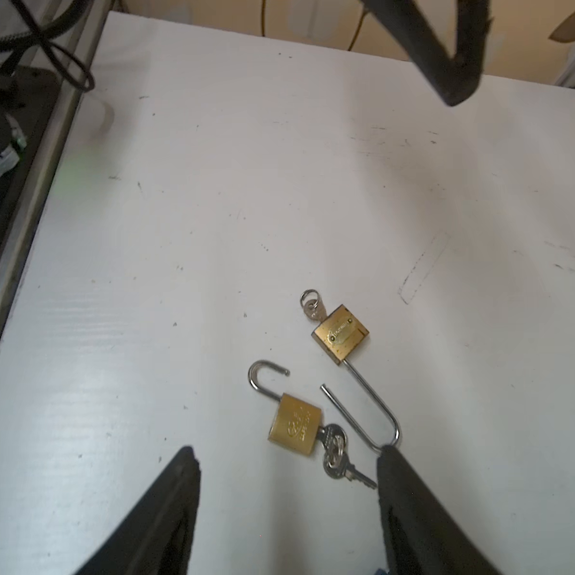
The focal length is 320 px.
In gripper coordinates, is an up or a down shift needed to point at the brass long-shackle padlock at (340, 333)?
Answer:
down
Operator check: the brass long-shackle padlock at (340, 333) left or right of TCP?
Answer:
right
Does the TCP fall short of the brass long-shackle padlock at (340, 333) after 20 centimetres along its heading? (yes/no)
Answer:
no
